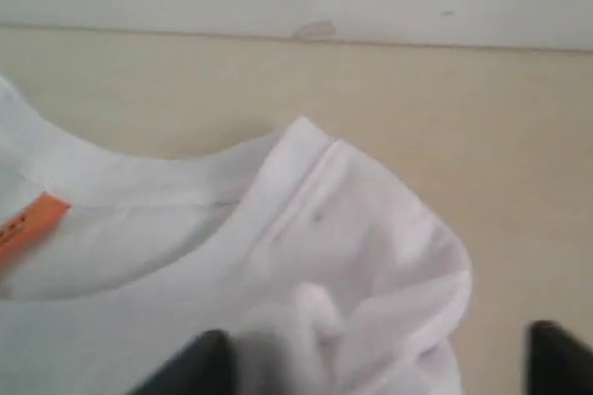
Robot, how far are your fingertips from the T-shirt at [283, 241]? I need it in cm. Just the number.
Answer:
8.4
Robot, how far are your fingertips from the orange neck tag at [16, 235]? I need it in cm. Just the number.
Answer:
16.6
